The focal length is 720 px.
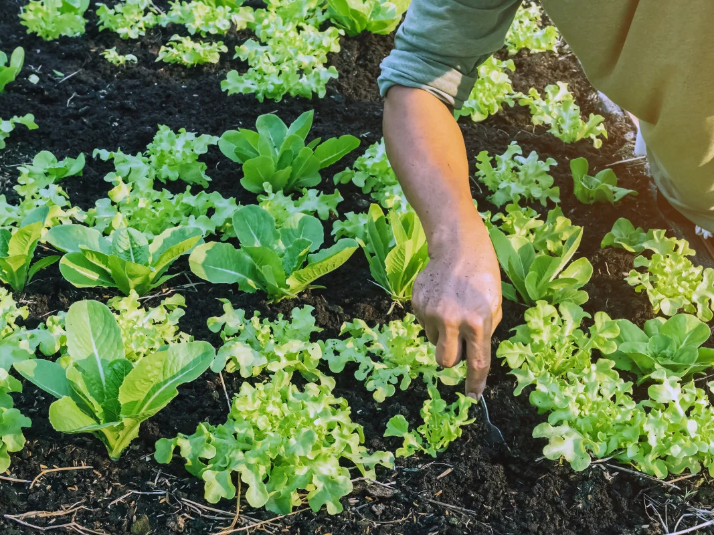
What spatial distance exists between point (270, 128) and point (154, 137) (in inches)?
19.7

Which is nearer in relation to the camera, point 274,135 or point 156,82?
point 274,135

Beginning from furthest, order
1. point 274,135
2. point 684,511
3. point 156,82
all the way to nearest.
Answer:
point 156,82, point 274,135, point 684,511

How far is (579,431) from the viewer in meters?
2.05

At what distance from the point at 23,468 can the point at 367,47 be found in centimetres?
265

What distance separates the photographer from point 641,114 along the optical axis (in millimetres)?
2458

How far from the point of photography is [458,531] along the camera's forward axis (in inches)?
74.5

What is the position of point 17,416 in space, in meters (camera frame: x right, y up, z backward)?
(-0.92, -0.40, -1.95)

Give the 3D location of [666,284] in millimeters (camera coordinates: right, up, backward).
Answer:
(1053, -58, -2479)

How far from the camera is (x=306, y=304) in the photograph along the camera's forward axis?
7.98 feet

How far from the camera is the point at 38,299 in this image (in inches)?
96.0

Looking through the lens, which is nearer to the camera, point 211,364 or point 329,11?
point 211,364

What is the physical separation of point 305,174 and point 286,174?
0.40ft

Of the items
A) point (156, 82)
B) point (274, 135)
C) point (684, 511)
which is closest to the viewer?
point (684, 511)

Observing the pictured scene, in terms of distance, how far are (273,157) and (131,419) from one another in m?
1.26

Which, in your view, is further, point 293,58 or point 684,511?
point 293,58

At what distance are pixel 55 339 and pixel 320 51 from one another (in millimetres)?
1967

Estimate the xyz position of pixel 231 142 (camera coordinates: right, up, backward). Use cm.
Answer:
(-50, 51, -292)

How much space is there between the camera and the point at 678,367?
225 centimetres

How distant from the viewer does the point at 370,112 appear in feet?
10.9

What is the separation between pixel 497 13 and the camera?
7.02 ft

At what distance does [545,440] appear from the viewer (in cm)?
212

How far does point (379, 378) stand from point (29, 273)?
49.9 inches
